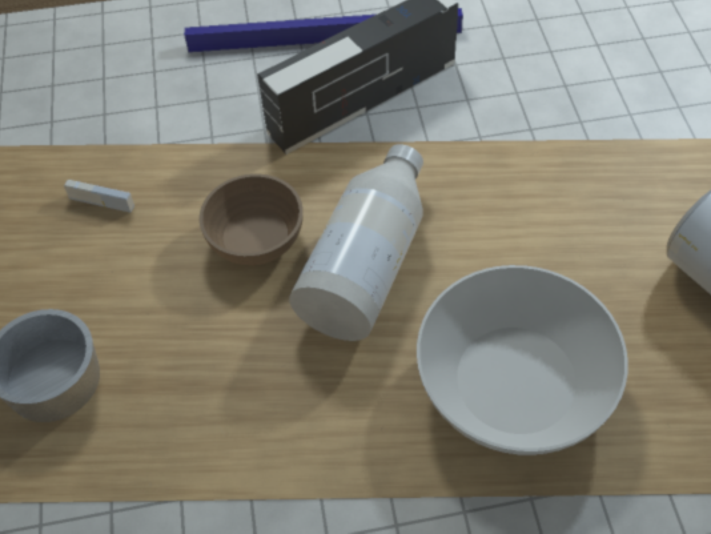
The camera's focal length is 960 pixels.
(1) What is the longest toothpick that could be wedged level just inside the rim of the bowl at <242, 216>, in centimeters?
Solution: 7.5 centimetres
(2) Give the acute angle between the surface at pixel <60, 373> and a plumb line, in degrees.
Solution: 90 deg
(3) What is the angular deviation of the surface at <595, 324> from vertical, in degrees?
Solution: 29 deg
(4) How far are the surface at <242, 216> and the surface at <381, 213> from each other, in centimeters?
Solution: 13.3 centimetres
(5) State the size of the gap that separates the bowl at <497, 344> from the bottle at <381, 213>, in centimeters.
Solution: 3.5 centimetres
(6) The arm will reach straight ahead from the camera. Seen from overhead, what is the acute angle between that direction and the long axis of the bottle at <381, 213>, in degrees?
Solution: 25 deg
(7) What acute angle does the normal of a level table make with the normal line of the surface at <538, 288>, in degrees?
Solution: 60 deg
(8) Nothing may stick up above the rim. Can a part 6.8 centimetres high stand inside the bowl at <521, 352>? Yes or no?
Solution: no
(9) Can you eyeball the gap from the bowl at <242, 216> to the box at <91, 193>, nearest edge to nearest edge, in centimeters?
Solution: 6.9 centimetres
